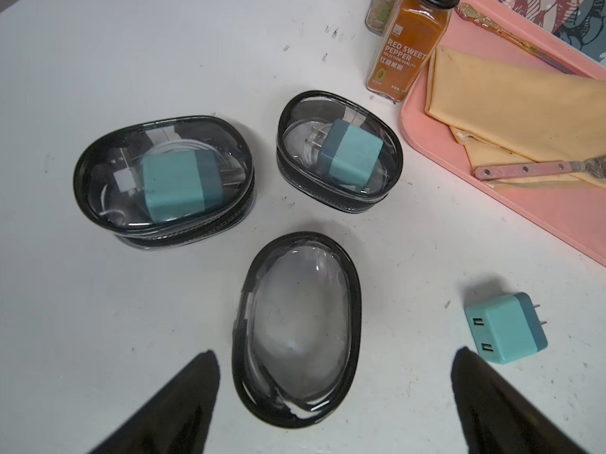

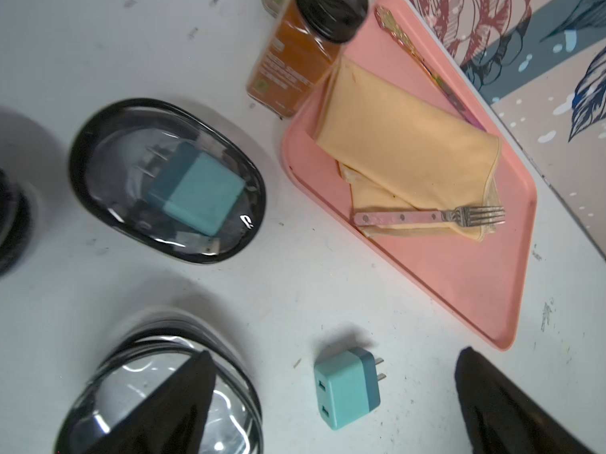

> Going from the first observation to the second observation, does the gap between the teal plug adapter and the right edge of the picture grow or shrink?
grow
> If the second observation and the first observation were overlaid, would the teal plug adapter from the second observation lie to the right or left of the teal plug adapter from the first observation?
left
